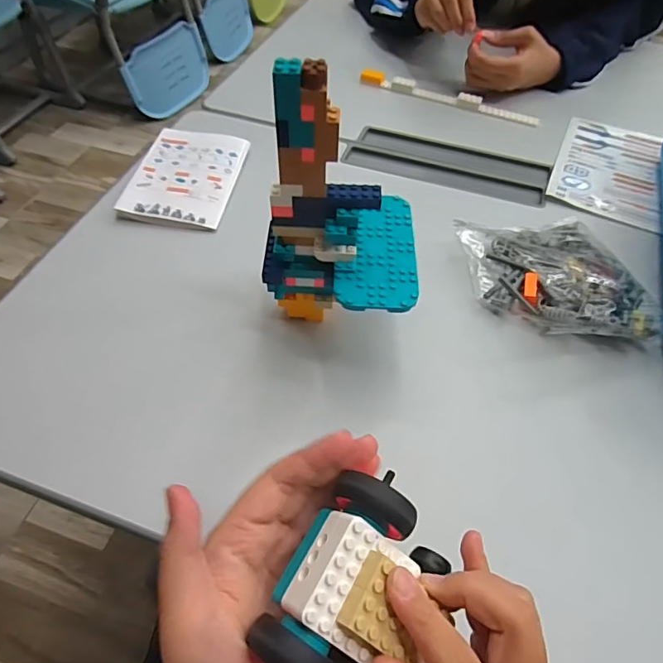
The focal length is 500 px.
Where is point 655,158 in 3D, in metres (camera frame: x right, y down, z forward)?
(0.393, -0.210, 0.603)

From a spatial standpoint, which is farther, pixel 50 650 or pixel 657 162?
pixel 50 650

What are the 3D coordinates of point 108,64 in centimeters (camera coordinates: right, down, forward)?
(-76.5, -91.8, 168.9)

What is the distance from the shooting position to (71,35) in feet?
6.11

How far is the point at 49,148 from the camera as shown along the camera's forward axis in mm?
1475

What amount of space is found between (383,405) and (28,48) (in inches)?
74.30

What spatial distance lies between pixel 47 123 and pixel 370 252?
1563 mm

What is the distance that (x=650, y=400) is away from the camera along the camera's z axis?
1.366ft

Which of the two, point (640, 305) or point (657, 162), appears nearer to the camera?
point (640, 305)

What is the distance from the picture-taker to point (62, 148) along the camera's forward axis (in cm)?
148.0

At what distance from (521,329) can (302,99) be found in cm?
28.1

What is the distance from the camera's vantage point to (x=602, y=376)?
42.6 centimetres

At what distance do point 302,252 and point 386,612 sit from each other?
0.27 m

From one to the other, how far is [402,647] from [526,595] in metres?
0.06

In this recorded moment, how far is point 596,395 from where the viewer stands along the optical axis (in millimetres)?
420

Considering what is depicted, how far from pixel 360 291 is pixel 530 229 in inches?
9.50

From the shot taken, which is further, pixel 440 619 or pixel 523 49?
pixel 523 49

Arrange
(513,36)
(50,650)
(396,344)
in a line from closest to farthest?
(396,344)
(513,36)
(50,650)

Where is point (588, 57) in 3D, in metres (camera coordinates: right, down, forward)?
(0.361, -0.386, 0.698)

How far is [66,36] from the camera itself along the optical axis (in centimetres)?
185.0

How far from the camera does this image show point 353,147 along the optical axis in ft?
2.01

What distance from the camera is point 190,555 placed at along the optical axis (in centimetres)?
20.3

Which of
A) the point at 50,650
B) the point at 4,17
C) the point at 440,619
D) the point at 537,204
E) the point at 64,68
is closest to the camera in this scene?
the point at 440,619
